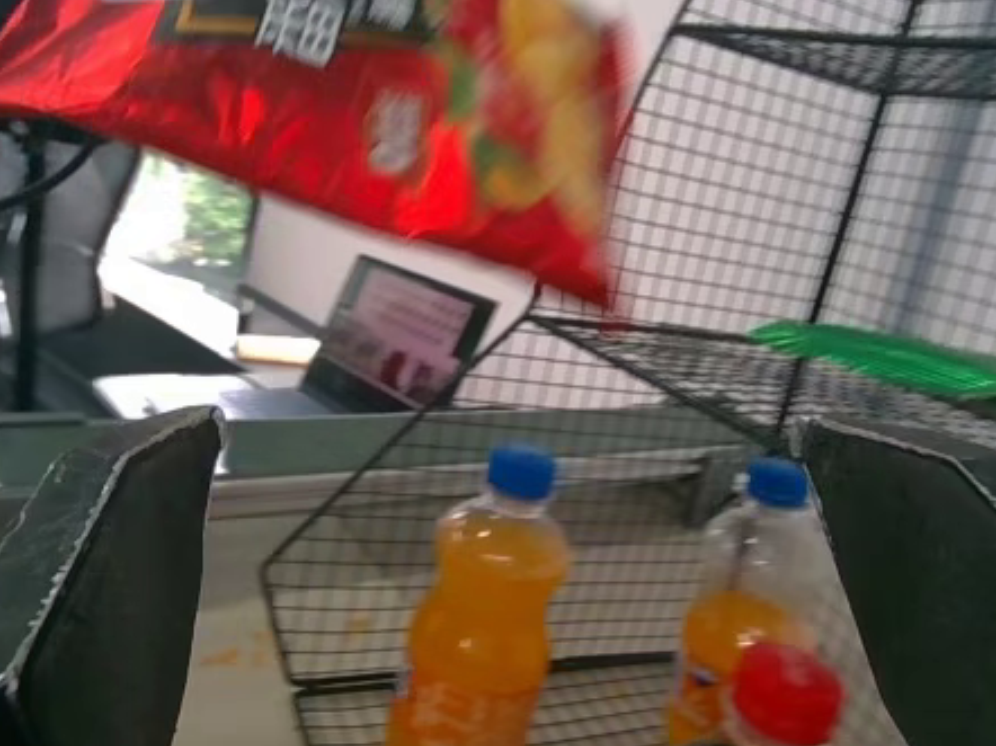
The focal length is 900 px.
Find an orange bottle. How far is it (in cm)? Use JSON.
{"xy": [476, 665], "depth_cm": 35.3}
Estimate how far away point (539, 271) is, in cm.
25.3
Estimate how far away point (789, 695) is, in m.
0.25
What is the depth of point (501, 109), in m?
0.26
